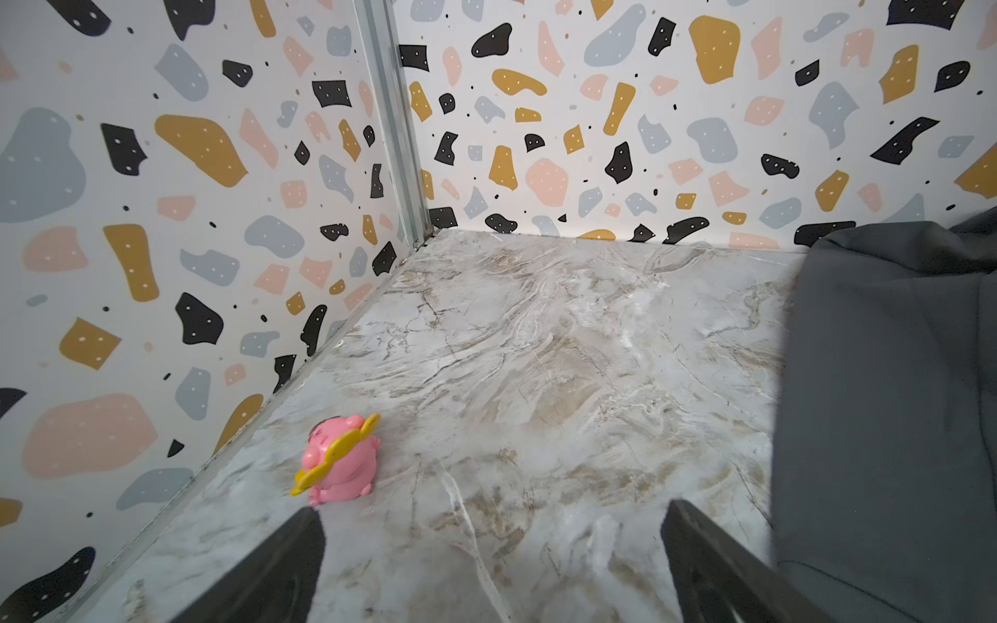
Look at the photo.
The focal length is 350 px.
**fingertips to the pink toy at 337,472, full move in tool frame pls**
left: 3.2 inches, down: 2.3 inches, forward: 2.9 inches

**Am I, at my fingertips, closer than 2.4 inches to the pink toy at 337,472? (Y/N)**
N

